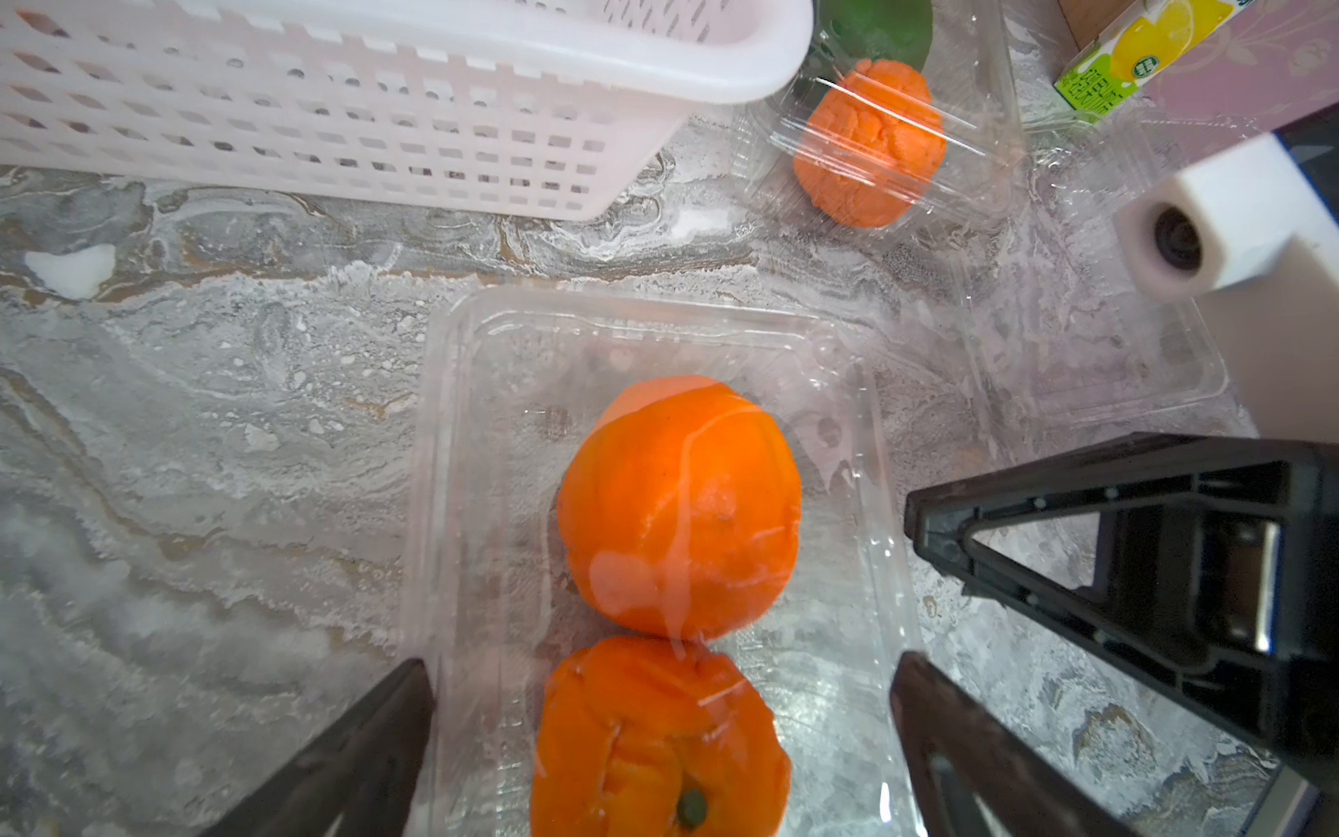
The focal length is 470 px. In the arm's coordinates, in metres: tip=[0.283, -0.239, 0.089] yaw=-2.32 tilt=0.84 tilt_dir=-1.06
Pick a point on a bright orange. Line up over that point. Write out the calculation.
Bright orange: pixel (657, 722)
Where the gripper would land: (593, 635)
Error right in the picture: about 0.005 m
Error up in the picture: about -0.012 m
Picture right, in the arm's axes = (cos(yaw), sin(yaw)) = (cos(-2.32), sin(-2.32)) = (-0.681, -0.732)
Picture up, in the arm's axes = (-sin(yaw), cos(yaw)) = (0.732, -0.681)
Move = error right * picture right + error up * picture up = 0.005 * (-0.681, -0.732) + (-0.012) * (0.732, -0.681) = (-0.012, 0.005) m
New position = tip + move = (0.283, -0.239) + (-0.012, 0.005) = (0.271, -0.234) m
Distance to move = sqrt((-0.012)^2 + 0.005^2) = 0.013 m
Lined up before moving (within 0.02 m)? 0.013 < 0.02, so yes
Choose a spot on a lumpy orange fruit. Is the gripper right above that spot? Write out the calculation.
Lumpy orange fruit: pixel (867, 114)
Where the gripper would land: (593, 635)
Error right in the picture: about 0.101 m
Error up in the picture: about 0.198 m
Picture right, in the arm's axes = (cos(yaw), sin(yaw)) = (cos(-2.32), sin(-2.32)) = (-0.681, -0.732)
Picture up, in the arm's axes = (-sin(yaw), cos(yaw)) = (0.732, -0.681)
Move = error right * picture right + error up * picture up = 0.101 * (-0.681, -0.732) + 0.198 * (0.732, -0.681) = (0.076, -0.209) m
New position = tip + move = (0.283, -0.239) + (0.076, -0.209) = (0.359, -0.448) m
Distance to move = sqrt(0.076^2 + (-0.209)^2) = 0.222 m
Lined up (within 0.02 m)? 0.222 >= 0.02, so no
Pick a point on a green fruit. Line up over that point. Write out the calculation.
Green fruit: pixel (876, 30)
Where the gripper would land: (593, 635)
Error right in the picture: about 0.116 m
Error up in the picture: about 0.254 m
Picture right, in the arm's axes = (cos(yaw), sin(yaw)) = (cos(-2.32), sin(-2.32)) = (-0.681, -0.732)
Picture up, in the arm's axes = (-sin(yaw), cos(yaw)) = (0.732, -0.681)
Move = error right * picture right + error up * picture up = 0.116 * (-0.681, -0.732) + 0.254 * (0.732, -0.681) = (0.107, -0.258) m
New position = tip + move = (0.283, -0.239) + (0.107, -0.258) = (0.390, -0.497) m
Distance to move = sqrt(0.107^2 + (-0.258)^2) = 0.279 m
Lined up before moving (within 0.02 m)? 0.279 >= 0.02, so no
